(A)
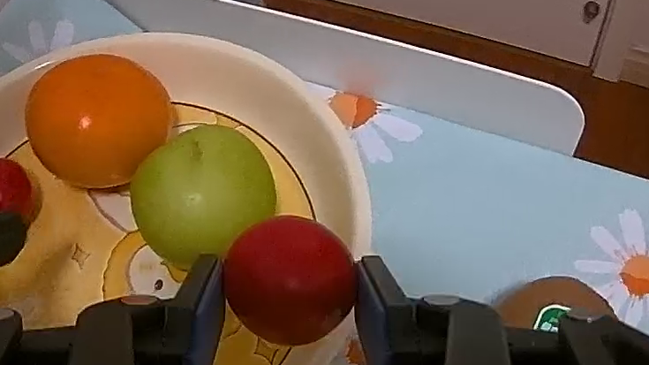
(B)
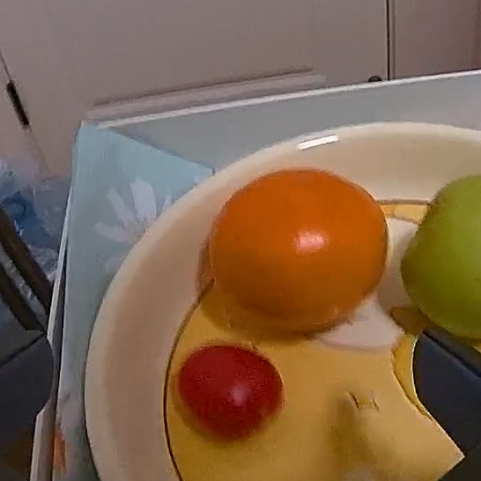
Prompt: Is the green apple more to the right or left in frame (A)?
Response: left

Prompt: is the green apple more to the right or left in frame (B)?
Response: right

